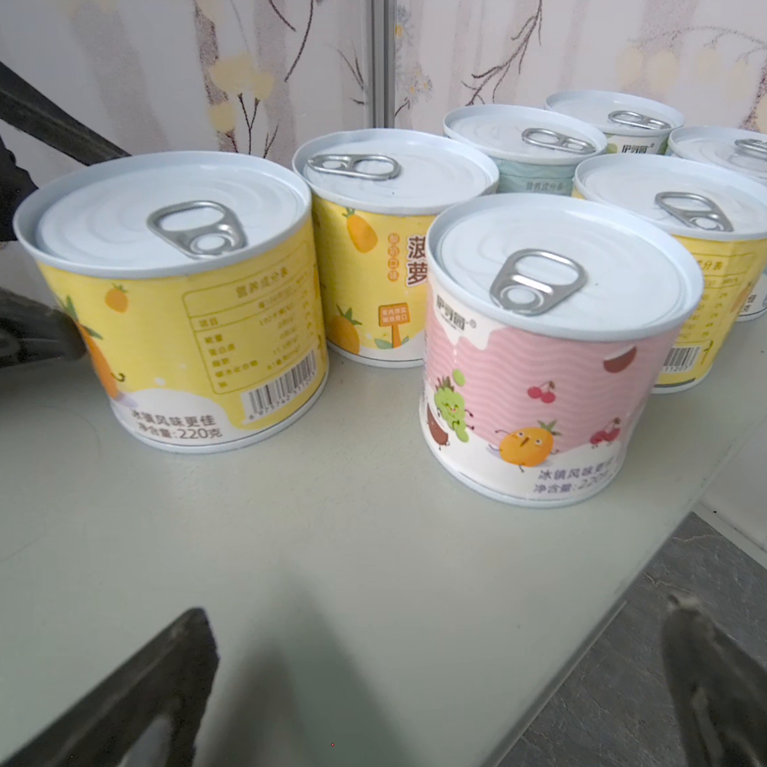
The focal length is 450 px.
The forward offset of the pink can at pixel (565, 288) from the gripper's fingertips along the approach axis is 52 mm.
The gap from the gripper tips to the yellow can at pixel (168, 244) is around 113 mm.
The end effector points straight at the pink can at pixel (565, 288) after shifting 34 mm to the right and 54 mm up.
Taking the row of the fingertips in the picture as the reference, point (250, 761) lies below it.
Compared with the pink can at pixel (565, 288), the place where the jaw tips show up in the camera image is lower.
